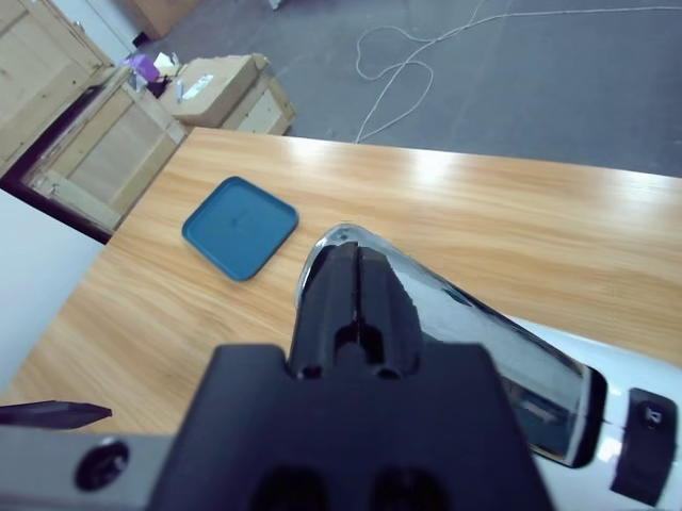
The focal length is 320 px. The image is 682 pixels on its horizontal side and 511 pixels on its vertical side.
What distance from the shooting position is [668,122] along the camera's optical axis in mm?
1216

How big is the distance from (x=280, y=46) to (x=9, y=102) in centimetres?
229.1

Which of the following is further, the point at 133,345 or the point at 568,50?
the point at 568,50

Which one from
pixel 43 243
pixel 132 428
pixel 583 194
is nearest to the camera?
pixel 583 194

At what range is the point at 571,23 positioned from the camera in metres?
1.615

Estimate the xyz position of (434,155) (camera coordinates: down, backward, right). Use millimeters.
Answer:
(-195, -539, 144)

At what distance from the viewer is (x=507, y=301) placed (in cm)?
39.8

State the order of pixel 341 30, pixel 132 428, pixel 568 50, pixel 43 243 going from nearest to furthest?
pixel 132 428 < pixel 43 243 < pixel 568 50 < pixel 341 30

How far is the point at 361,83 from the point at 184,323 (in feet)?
6.195

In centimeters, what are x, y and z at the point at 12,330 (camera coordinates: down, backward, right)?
(13.0, -65.2, -72.1)

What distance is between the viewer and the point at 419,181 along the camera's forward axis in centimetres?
52.5

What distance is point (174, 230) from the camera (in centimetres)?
67.1

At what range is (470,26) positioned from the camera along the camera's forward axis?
1855mm

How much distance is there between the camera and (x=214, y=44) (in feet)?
9.521

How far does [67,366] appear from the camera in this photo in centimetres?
59.1

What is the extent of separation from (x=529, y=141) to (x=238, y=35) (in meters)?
2.768

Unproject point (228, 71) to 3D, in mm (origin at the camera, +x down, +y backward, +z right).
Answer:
(-724, -1150, -442)

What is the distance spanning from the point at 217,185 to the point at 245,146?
0.379 ft

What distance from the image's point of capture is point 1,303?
24.66 inches

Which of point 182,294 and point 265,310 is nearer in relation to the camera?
point 265,310

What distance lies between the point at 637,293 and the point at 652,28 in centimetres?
199.3

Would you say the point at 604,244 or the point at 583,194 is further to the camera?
the point at 583,194

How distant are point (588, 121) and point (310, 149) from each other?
4.428 feet
